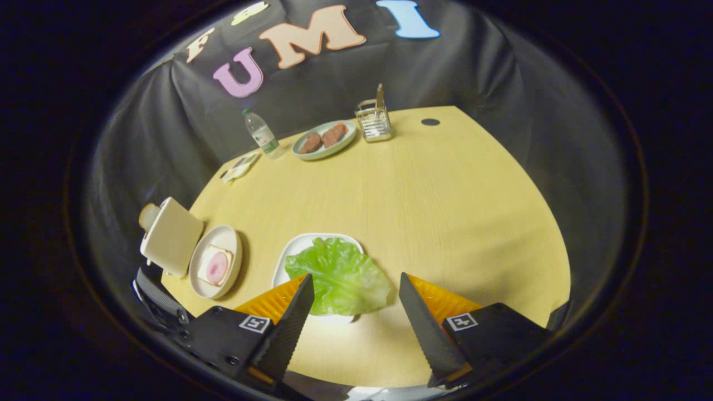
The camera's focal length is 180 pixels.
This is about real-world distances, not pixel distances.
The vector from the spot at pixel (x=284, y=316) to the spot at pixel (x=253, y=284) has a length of 25 centimeters.
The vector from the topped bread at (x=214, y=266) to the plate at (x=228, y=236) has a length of 9 centimeters.
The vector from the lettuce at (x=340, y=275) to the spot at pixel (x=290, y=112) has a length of 81 centimeters.
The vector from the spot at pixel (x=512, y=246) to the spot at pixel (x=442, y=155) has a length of 26 centimeters.
